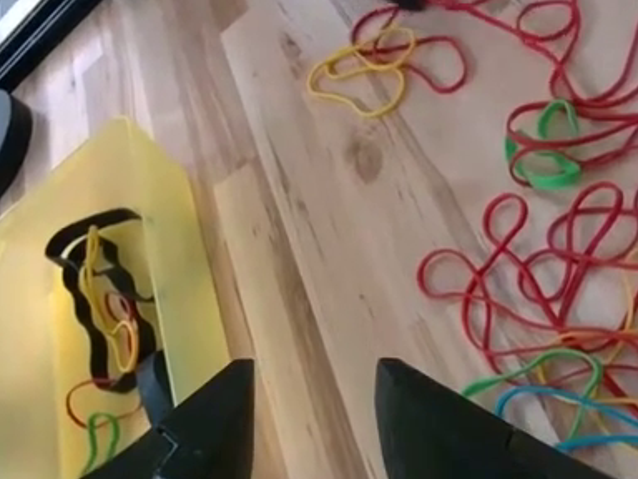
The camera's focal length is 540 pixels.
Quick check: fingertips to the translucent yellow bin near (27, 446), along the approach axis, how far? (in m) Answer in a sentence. That'd be 0.228 meters.
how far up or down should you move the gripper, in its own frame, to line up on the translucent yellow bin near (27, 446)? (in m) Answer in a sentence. Move 0.179 meters down.
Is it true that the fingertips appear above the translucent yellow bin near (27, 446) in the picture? Yes.
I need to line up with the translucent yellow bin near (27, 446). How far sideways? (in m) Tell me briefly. Estimate: 0.191 meters to the left.
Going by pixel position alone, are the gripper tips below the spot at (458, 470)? No.
